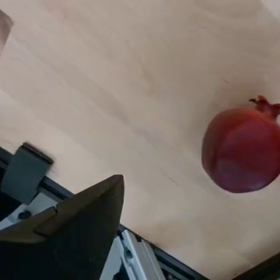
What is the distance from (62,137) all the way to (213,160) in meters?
0.111

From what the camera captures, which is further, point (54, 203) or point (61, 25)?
point (54, 203)

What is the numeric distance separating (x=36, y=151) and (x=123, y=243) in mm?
105

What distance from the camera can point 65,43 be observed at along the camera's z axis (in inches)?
6.07

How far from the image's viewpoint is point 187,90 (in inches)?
5.77

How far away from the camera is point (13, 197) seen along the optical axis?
22.3 cm

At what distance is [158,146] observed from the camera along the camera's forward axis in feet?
0.560

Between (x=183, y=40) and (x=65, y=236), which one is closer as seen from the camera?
(x=65, y=236)

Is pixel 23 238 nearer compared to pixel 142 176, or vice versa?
pixel 23 238

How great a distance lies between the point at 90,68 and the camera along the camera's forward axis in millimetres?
157

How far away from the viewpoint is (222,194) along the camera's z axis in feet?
0.577

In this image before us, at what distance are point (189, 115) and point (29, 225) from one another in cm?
11.0

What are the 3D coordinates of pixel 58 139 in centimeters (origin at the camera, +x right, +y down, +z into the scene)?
(-5.6, 0.0, 19.0)

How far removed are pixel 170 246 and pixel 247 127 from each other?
14.4cm

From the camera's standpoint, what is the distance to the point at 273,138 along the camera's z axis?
0.113m

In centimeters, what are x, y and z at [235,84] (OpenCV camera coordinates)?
(5.4, -3.2, 13.7)

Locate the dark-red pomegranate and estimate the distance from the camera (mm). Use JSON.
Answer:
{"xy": [244, 149], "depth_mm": 116}

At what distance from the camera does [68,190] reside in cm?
21.2
